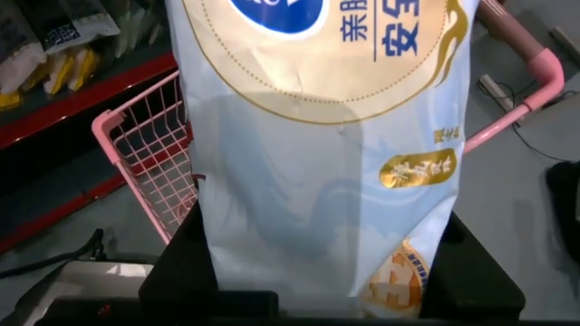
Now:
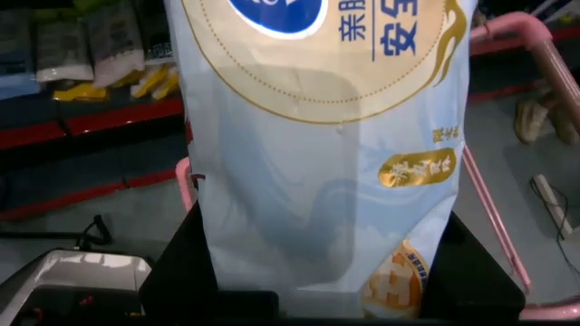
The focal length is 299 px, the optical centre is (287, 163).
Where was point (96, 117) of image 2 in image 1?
[19, 124]
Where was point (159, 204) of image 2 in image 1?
[129, 205]
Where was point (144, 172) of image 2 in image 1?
[102, 177]
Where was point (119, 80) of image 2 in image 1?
[26, 79]
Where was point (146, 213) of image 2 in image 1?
[119, 217]
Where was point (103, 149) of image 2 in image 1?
[54, 168]
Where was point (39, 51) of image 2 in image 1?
out of view
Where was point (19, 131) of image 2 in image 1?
out of view
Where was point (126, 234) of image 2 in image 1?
[106, 242]
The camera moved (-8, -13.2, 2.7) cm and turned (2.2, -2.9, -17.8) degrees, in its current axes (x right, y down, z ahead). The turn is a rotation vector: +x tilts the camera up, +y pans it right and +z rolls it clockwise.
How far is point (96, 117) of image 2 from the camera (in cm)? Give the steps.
Same point in image 1: (19, 124)
Lens distortion: small
Without the rotation = (19, 124) rotated by (-2.2, 2.9, 17.8) degrees = (69, 63)
Disparity in y = 63 − 117 = -54 px
Pixels from centre = 63 − 163 = -100 px
Depth = (focal length × move down − pixels from centre × move ahead) / disparity = (299 × (-13.2) − (-100) × 2.7) / (-54) = (-3946.8 − (-270)) / (-54) = -3676.8 / (-54) = 68.1 cm
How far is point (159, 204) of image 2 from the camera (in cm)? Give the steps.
Same point in image 1: (129, 205)
Lens distortion: small
Without the rotation = (129, 205) rotated by (-2.2, 2.9, 17.8) degrees = (140, 168)
Disparity in y = 168 − 204 = -36 px
Pixels from centre = 168 − 163 = 5 px
Depth = (focal length × move down − pixels from centre × move ahead) / disparity = (299 × (-13.2) − 5 × 2.7) / (-36) = (-3946.8 − 13.5) / (-36) = -3960.3 / (-36) = 110.0 cm
